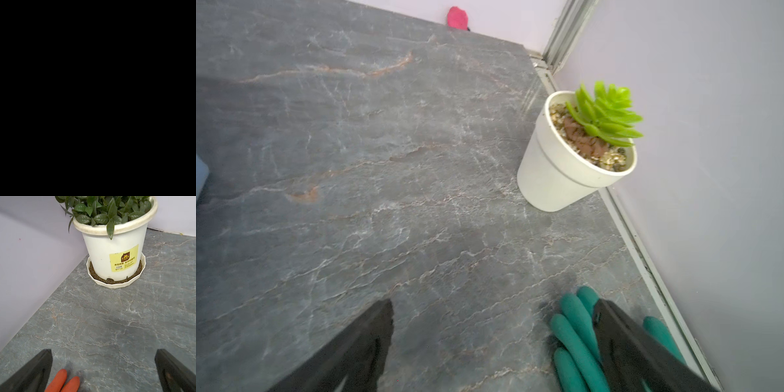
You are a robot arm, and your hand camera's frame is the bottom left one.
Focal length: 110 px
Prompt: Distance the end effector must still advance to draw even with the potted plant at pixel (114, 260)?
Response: Something like 17.2 centimeters.

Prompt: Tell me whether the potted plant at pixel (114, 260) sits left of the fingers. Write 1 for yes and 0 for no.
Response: 0

